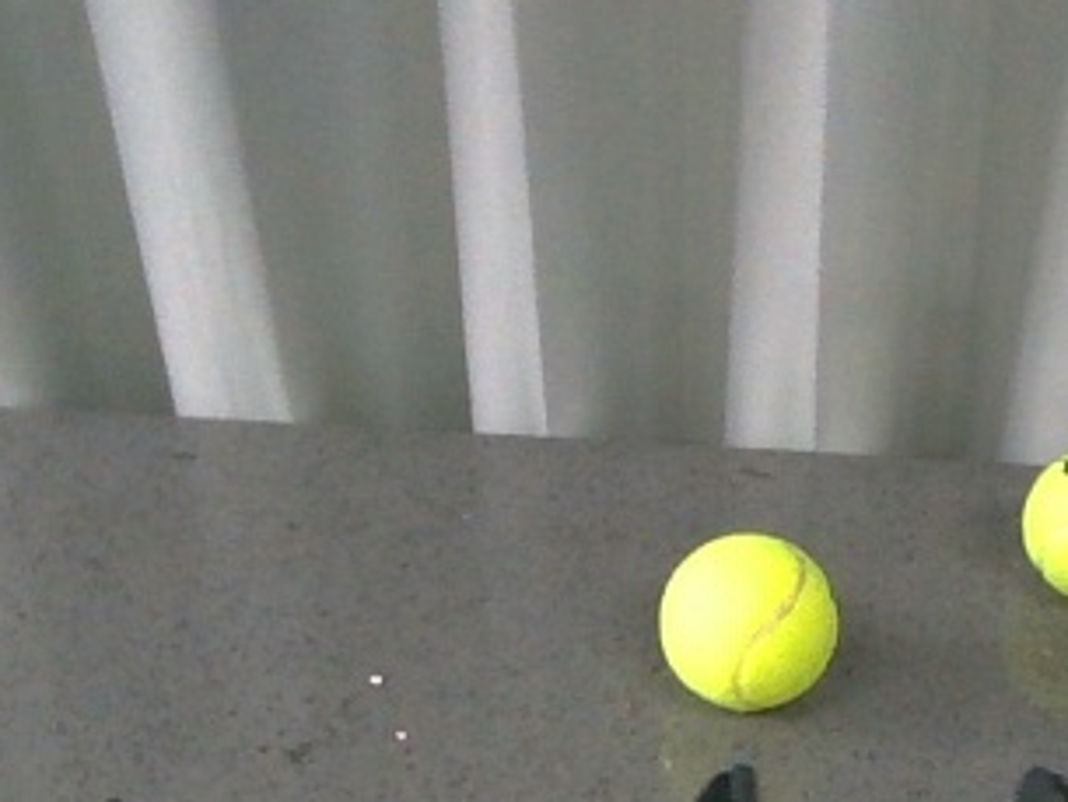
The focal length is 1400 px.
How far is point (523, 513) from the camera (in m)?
0.66
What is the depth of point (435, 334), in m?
0.71
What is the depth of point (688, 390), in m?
0.72
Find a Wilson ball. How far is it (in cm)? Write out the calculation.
Location: (747, 614)
Endpoints: (660, 621), (838, 621)
Size in pixels = 838 - 660 = 178 px
Actual size ~ 6.6 cm
Distance = focal length * actual size / size in pixels = 1400 * 6.6 / 178 = 51.9 cm
